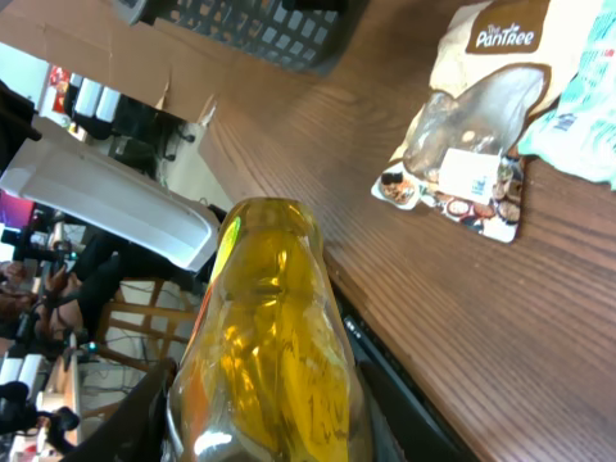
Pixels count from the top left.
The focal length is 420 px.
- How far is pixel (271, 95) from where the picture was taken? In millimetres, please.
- 748 millimetres
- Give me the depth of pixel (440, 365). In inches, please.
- 15.1 inches
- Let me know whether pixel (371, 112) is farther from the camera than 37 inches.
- No
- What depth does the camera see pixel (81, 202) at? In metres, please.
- 0.346 metres
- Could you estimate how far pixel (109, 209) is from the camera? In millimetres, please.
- 363 millimetres
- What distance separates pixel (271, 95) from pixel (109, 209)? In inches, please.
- 18.1 inches
